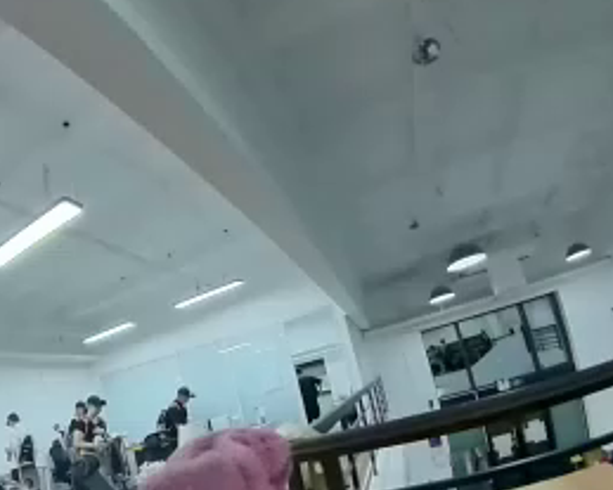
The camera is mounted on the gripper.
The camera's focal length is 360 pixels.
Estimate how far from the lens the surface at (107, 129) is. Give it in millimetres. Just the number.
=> 2867
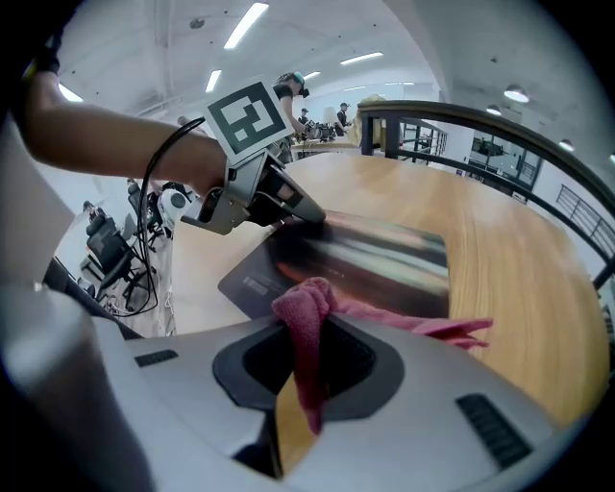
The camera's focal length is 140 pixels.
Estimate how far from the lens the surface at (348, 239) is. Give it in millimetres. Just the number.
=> 182
